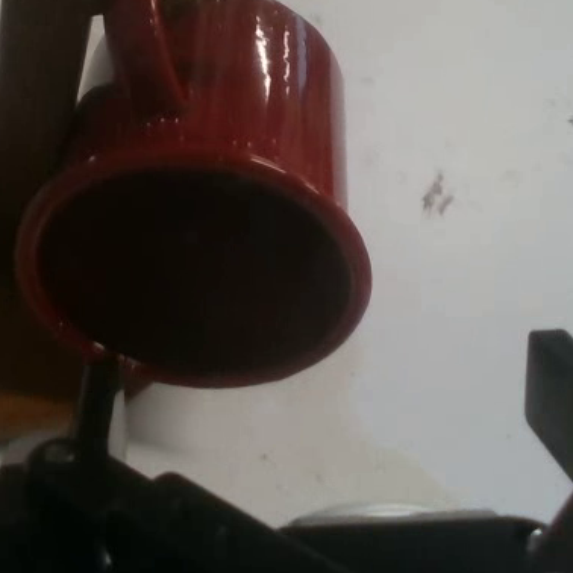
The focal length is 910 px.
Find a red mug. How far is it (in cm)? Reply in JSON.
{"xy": [190, 246], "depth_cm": 31.6}
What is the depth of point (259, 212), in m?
0.314
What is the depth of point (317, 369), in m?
0.352
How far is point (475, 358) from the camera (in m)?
0.369
